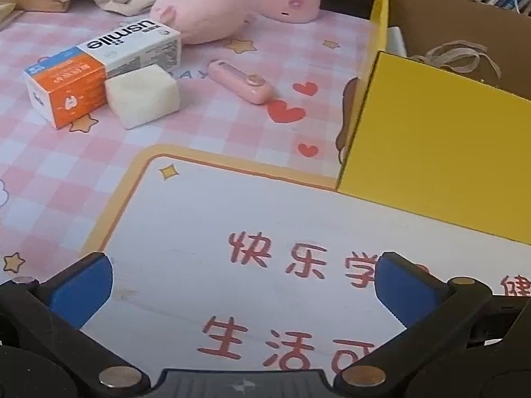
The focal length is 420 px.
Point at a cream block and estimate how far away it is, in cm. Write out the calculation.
Pixel: (141, 95)
Endpoints: (109, 106), (179, 84)
Apparent size = √((179 − 109)² + (106 − 84)²) = 73 px
Actual size ≈ 6.2 cm
Depth = focal length × actual size / apparent size = 420 × 6.2 / 73 = 35.7 cm
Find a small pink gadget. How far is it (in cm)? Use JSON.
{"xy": [241, 81], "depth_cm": 37.0}
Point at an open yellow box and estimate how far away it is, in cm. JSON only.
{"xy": [494, 154], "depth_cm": 23.0}
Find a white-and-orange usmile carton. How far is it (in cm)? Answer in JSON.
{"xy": [100, 71], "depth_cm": 33.0}
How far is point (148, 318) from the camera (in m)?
0.218
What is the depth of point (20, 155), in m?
0.303
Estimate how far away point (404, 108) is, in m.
0.235
